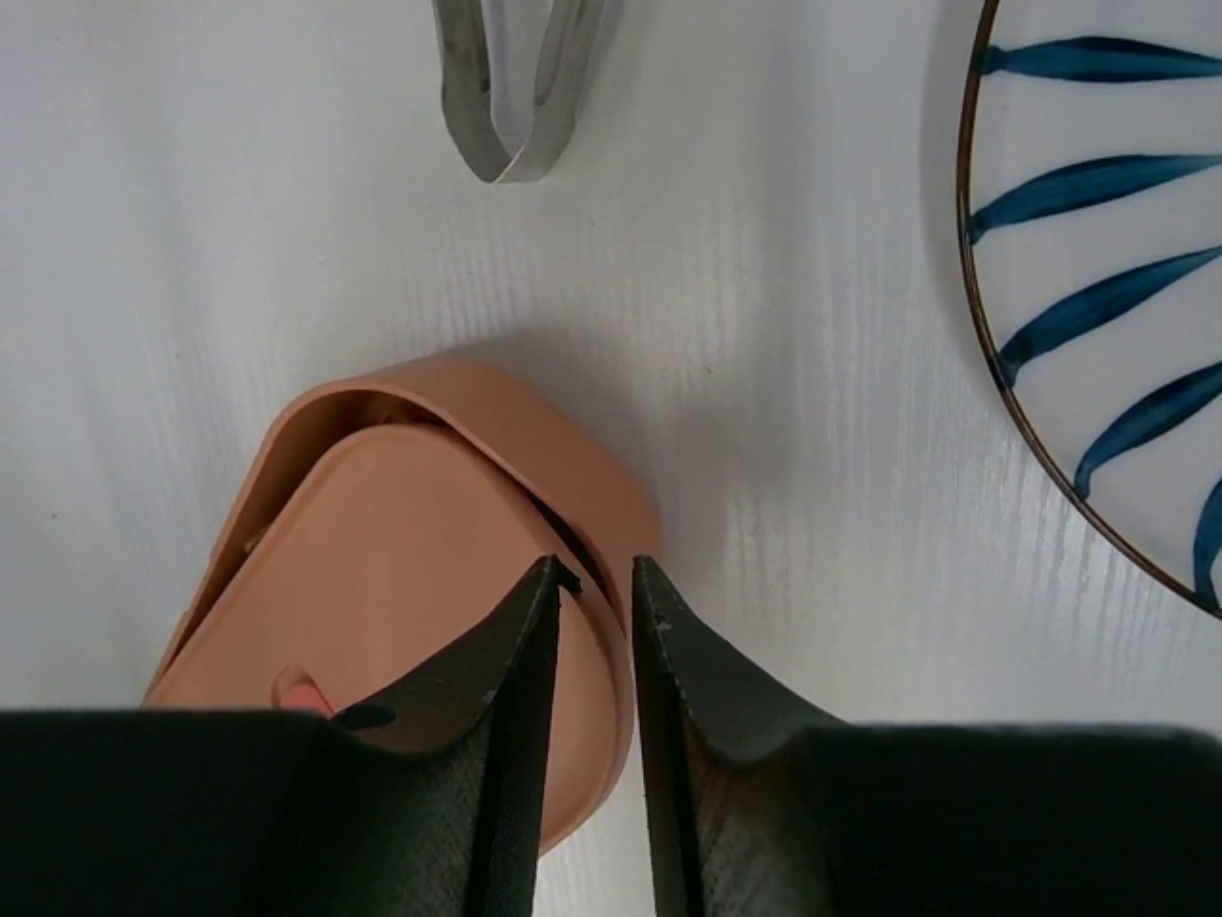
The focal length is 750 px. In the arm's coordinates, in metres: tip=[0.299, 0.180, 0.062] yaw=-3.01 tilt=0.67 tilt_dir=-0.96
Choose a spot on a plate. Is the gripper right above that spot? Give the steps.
Plate: pixel (1093, 100)
Spot straight below the gripper: (602, 555)
Offset right in the picture ~ 0.081 m
Offset up in the picture ~ 0.088 m
Picture right, in the arm's axes = (cos(yaw), sin(yaw)) = (cos(-3.01), sin(-3.01)) = (-0.991, -0.131)
Picture up, in the arm's axes = (-sin(yaw), cos(yaw)) = (0.131, -0.991)
Move = offset right * picture right + offset up * picture up = 0.081 * (-0.991, -0.131) + 0.088 * (0.131, -0.991) = (-0.069, -0.098) m
New position = tip + move = (0.299, 0.180) + (-0.069, -0.098) = (0.230, 0.082) m
Length of the move = sqrt((-0.069)**2 + (-0.098)**2) = 0.120 m
Lined up (within 0.02 m)? 0.120 >= 0.02, so no
